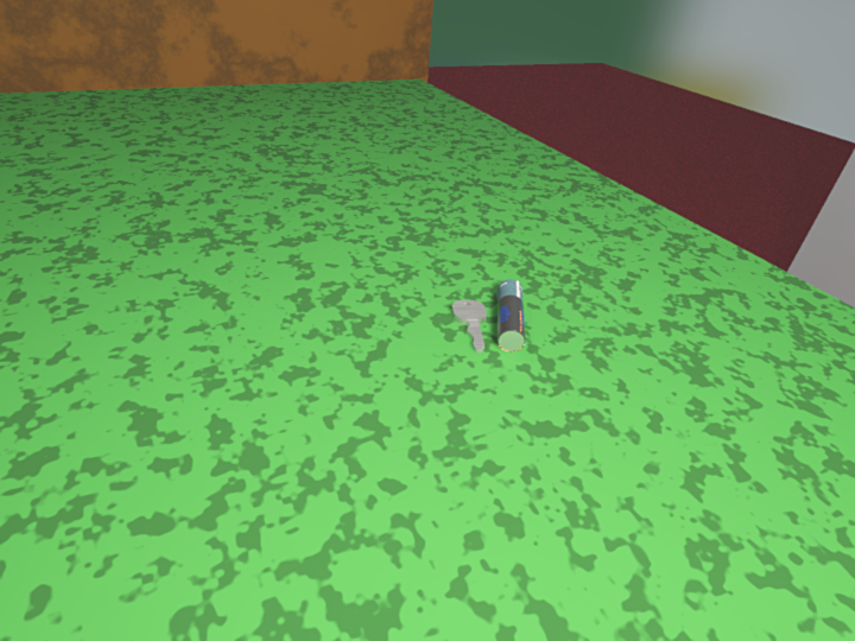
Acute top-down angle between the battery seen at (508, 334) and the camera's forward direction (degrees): 3
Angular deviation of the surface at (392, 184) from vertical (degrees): 90
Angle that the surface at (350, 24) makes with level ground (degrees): 90
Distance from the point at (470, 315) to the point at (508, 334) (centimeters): 3.1
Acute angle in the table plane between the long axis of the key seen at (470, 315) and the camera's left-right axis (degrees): 85
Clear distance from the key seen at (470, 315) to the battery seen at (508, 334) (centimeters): 0.6
